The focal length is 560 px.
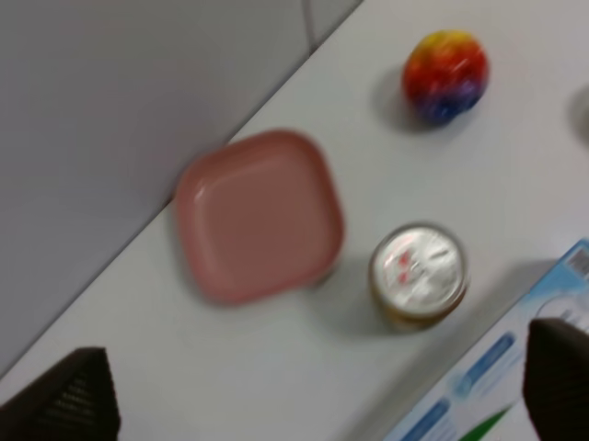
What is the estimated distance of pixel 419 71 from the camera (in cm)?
43.0

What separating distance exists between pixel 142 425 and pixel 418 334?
0.206m

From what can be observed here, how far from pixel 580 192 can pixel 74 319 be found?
39.6 cm

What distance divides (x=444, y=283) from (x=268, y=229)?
6.13 inches

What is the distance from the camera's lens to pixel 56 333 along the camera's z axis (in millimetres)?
432

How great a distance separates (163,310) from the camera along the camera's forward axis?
1.397 ft

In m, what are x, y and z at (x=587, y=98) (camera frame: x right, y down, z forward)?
(0.233, -0.094, 0.448)

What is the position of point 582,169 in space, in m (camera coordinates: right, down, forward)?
(0.220, -0.037, 0.431)

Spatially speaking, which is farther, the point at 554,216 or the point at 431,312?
the point at 554,216

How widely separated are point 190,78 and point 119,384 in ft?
0.767

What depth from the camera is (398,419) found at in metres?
0.382

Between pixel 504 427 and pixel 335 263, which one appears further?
pixel 335 263

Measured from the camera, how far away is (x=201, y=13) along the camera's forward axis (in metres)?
0.396

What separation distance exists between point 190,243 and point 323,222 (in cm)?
10.7

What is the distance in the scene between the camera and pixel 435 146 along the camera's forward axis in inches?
17.85

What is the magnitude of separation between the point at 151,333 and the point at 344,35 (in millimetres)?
303

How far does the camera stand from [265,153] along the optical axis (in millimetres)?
466

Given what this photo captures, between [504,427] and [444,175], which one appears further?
[444,175]

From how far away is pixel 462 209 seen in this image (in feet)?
1.426

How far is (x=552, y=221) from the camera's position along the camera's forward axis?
421mm

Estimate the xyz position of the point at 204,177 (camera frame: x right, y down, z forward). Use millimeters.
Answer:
(-74, -33, 467)
